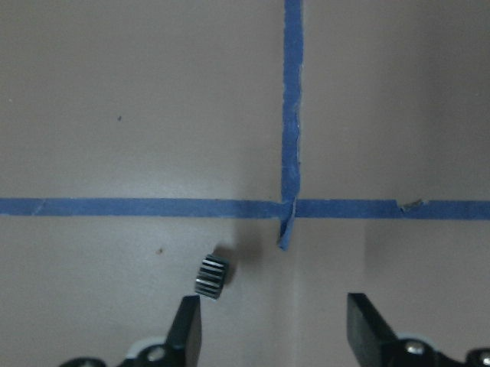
Question: Give your best guess for how wide the bearing gear is. Measure in mm. Roughly is fine.
Answer: Approximately 15 mm

Question: What's the real length of the bearing gear, longest dimension? Measure in mm. Roughly is fine.
Answer: Approximately 21 mm

Question: Say the depth of the bearing gear. Measure in mm. Roughly is fine.
Answer: Approximately 184 mm

